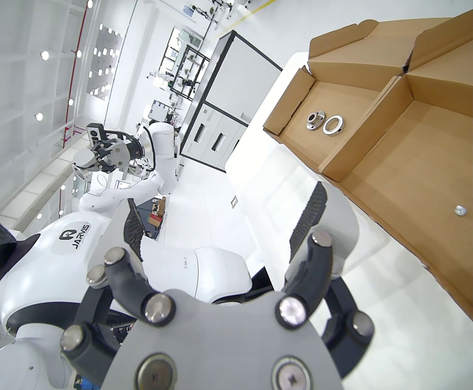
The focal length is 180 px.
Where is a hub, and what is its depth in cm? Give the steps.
Position in the image: (316, 120)
Edge pixels: (307, 128), (323, 112)
Apparent size = √((323 − 307)² + (128 − 112)²) = 23 px
Physical size ≈ 5.9 cm
Distance = focal length × physical size ÷ apparent size = 180 × 5.9 ÷ 23 = 46.2 cm
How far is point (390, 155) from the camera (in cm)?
30.4
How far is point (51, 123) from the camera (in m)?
4.55
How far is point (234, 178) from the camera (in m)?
0.85
